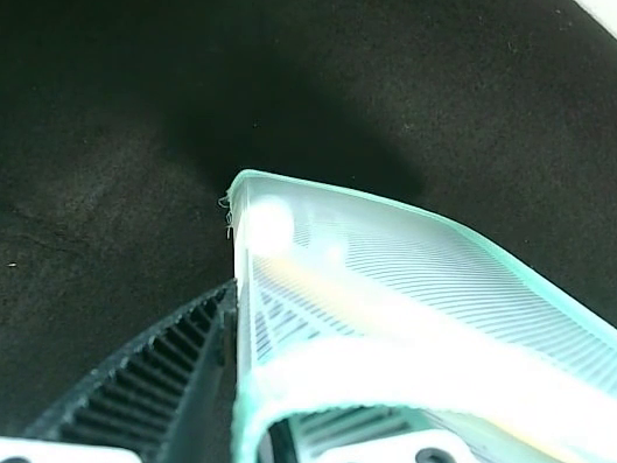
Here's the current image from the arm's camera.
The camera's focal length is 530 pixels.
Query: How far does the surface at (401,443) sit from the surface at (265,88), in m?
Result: The estimated distance from the surface at (401,443) to the surface at (265,88) is 0.151 m.
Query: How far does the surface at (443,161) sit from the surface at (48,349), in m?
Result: The estimated distance from the surface at (443,161) to the surface at (48,349) is 0.172 m.
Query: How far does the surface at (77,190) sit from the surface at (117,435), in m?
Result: The estimated distance from the surface at (77,190) to the surface at (117,435) is 0.133 m.
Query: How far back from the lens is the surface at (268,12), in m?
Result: The range from the camera to the surface at (268,12) is 0.195 m.
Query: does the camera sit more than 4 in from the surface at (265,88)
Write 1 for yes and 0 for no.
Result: 1
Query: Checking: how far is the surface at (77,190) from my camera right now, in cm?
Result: The distance from the camera to the surface at (77,190) is 19.4 cm.
